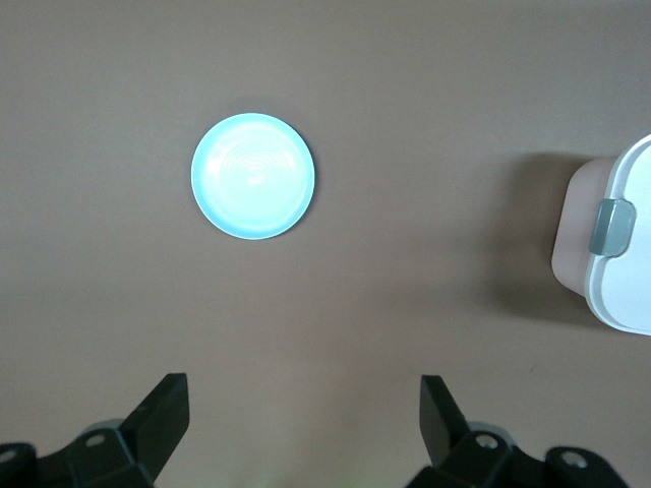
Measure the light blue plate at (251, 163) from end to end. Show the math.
Physical span ≈ 18.5 cm
Edges: (208, 131), (297, 221)
Span in the image = sqrt((297 - 208)^2 + (221 - 131)^2) = 127 px
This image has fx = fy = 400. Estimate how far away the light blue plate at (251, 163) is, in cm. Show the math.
Depth = focal length * physical span / span in the image = 400 * 18.5 / 127 = 58.3 cm
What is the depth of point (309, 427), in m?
0.66
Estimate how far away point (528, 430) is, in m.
0.65
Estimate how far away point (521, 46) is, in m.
0.56
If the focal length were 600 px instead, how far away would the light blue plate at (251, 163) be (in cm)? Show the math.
Depth = focal length * physical span / span in the image = 600 * 18.5 / 127 = 87.4 cm
